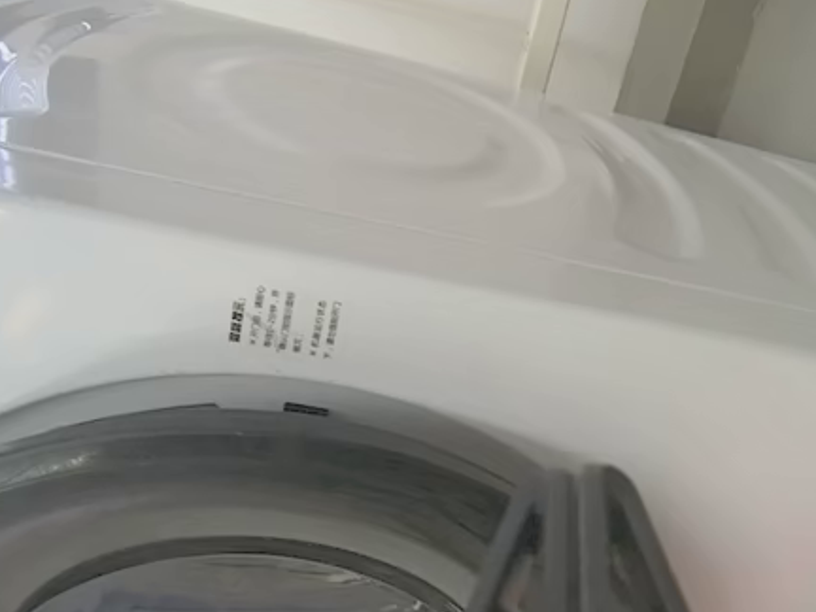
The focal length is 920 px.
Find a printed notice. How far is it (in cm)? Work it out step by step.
Location: (284, 323)
Opposite edges: (232, 312), (338, 330)
Size in pixels = √((338 - 232)² + (330 - 312)²) = 108 px
True size ≈ 4.6 cm
Distance from the camera = focal length · true size / size in pixels = 920 · 4.6 / 108 = 39.2 cm
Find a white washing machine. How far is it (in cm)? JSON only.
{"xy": [48, 314], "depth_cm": 39.0}
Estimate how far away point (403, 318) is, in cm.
40.9
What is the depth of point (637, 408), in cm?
44.3
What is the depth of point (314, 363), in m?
0.41
